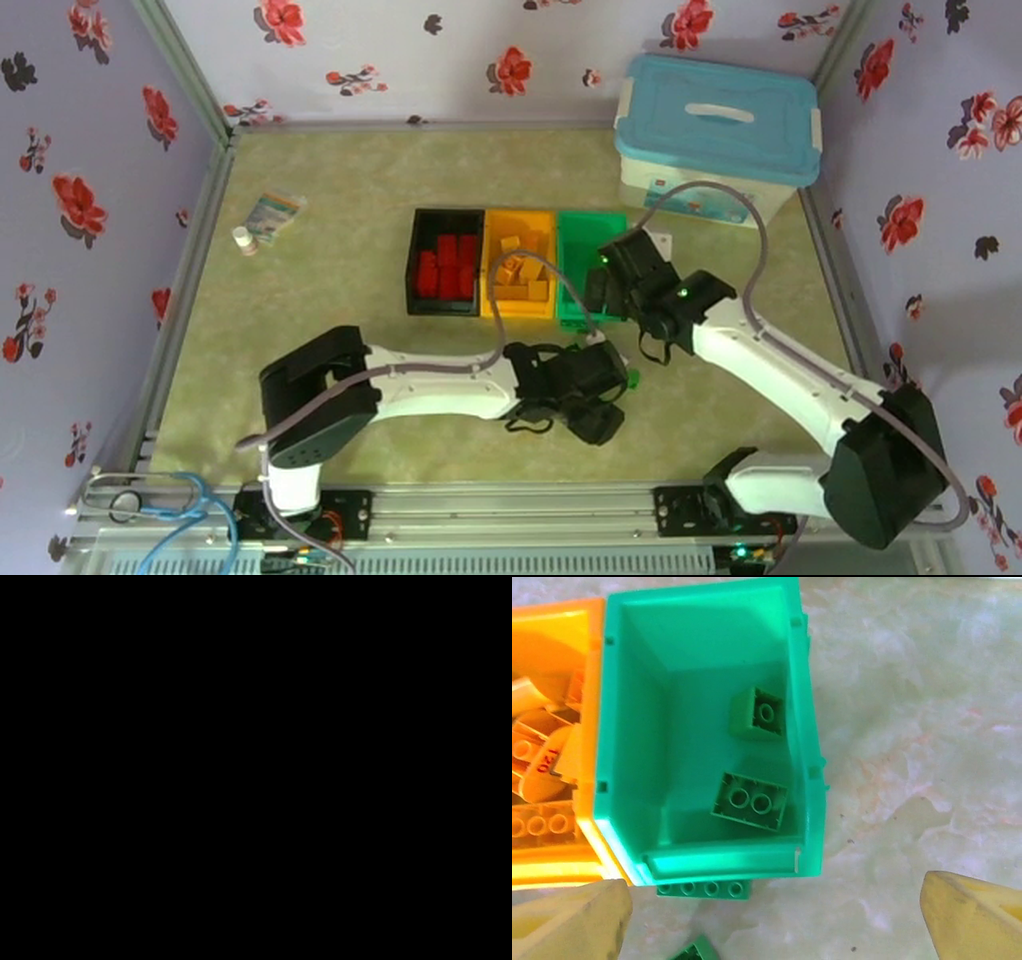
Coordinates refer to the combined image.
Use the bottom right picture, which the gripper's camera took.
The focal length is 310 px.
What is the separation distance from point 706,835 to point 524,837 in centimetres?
12.9

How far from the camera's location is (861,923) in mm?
213

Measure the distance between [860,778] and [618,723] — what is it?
169mm

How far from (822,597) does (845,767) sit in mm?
153

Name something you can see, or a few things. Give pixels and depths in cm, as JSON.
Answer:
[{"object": "green container", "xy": [728, 859], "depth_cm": 18.7}]

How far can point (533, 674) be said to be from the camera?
24.3 centimetres

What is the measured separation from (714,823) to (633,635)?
0.14 metres

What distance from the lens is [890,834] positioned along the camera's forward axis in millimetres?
224

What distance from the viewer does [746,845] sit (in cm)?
18.6

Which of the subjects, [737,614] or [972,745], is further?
[972,745]

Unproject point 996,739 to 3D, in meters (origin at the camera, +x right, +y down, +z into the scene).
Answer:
(0.173, -0.022, 0.233)

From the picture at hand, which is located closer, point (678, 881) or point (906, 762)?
point (678, 881)

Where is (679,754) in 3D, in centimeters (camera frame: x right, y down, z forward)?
(-7.1, -1.2, 24.6)

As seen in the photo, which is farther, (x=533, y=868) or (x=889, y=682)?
(x=889, y=682)

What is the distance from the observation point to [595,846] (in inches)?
6.90

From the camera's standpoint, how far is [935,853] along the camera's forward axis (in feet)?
0.72

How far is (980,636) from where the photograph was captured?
0.25 m

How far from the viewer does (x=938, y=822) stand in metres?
0.22
